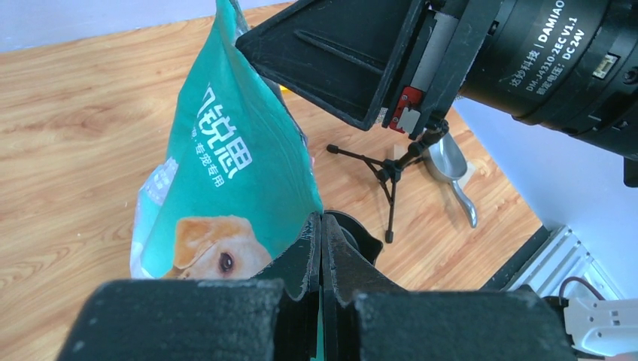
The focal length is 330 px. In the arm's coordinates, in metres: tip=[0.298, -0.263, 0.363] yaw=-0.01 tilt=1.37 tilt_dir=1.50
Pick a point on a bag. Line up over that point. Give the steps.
Bag: pixel (229, 198)
Going straight down, the gripper lands at: (247, 304)
Offset right in the picture ≈ -0.042 m
Offset up in the picture ≈ 0.028 m
Picture right, in the arm's axes = (cos(yaw), sin(yaw)) = (cos(-0.01), sin(-0.01)) = (1.000, -0.010)
Picture up, in the arm's axes = (-sin(yaw), cos(yaw)) = (0.010, 1.000)
Move = offset right · picture right + offset up · picture up = -0.042 · (1.000, -0.010) + 0.028 · (0.010, 1.000) = (-0.042, 0.028) m
Goal = tip + move = (0.298, -0.263) + (-0.042, 0.028) = (0.256, -0.235) m
Length of the move = √((-0.042)² + 0.028²) = 0.050 m
Lined up before moving (within 0.02 m)? 0.050 ≥ 0.02, so no
